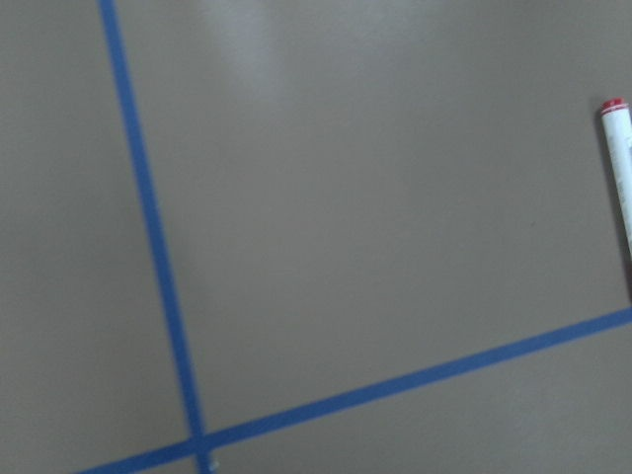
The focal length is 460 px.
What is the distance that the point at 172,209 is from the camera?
294 mm

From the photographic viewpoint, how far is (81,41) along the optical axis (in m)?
0.295

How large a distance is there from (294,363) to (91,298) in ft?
0.439

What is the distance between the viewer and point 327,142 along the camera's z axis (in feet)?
1.011

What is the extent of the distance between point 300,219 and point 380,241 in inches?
2.18

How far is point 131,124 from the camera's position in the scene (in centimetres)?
29.5

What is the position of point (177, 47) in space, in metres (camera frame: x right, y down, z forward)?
(-0.092, -0.126, 0.303)

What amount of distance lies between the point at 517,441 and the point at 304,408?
5.73 inches

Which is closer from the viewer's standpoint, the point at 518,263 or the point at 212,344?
the point at 212,344

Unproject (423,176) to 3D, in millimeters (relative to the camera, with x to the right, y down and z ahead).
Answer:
(73, -43, 311)

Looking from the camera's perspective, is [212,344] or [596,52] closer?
[212,344]

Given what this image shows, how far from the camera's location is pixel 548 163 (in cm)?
32.0

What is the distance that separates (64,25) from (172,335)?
212mm

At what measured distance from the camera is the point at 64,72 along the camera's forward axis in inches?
11.52

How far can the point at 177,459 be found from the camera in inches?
11.22

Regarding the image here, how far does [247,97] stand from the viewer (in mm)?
305

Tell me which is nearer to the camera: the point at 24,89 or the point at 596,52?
the point at 24,89

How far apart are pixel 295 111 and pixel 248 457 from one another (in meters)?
0.227

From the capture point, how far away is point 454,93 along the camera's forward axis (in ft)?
1.042

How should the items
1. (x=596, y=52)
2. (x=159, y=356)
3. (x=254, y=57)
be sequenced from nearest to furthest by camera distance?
(x=159, y=356), (x=254, y=57), (x=596, y=52)

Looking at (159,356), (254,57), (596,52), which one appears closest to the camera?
(159,356)

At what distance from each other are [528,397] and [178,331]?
0.237 meters

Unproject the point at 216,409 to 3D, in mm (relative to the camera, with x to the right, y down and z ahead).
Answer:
(-63, 107, 289)
